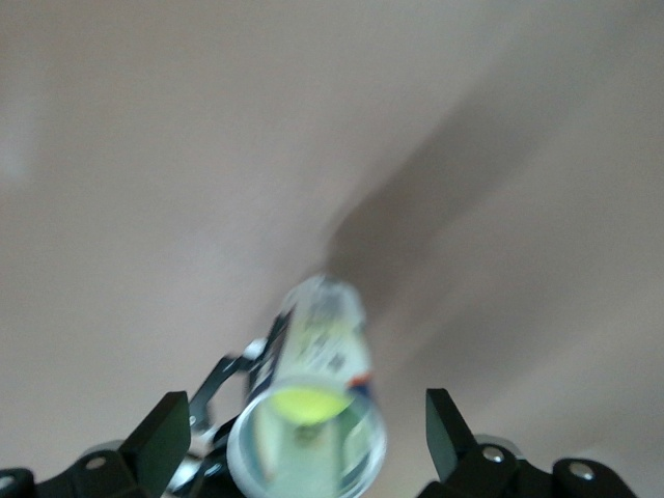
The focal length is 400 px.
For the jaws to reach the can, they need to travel 0.7 centimetres to the left, 8.7 centimetres down and 11.0 centimetres forward.
